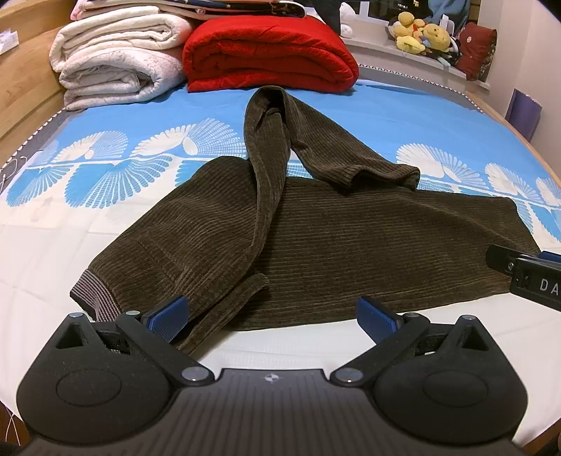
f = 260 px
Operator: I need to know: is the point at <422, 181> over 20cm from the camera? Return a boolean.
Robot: true
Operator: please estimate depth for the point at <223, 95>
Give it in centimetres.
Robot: 72.6cm
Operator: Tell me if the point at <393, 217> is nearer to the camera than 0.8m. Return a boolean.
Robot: true
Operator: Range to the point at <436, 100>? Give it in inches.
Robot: 33.9in
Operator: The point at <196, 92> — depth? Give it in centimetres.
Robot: 75.4cm
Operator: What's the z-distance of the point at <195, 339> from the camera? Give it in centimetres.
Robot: 24.9cm
